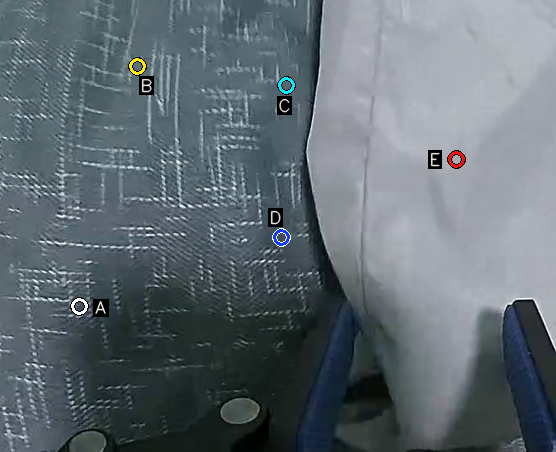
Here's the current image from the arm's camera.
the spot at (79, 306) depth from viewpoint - 14 centimetres.
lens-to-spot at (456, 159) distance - 14 centimetres.
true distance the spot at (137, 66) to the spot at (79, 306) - 7 centimetres.
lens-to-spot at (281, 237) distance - 16 centimetres.
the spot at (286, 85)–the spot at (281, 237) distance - 5 centimetres.
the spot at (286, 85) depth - 17 centimetres.
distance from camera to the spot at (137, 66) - 16 centimetres.
